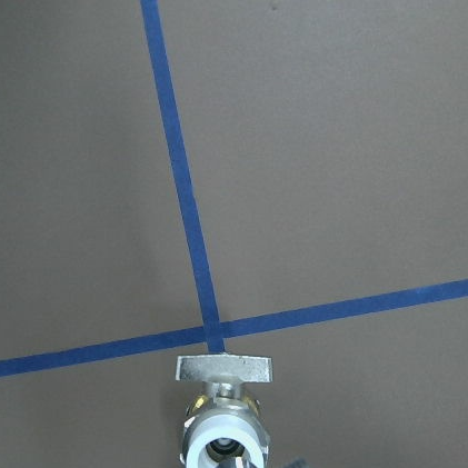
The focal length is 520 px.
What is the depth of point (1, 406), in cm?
32.5
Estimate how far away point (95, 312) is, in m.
0.323
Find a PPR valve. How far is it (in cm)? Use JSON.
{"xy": [222, 428], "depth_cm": 22.5}
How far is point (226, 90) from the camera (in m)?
0.320
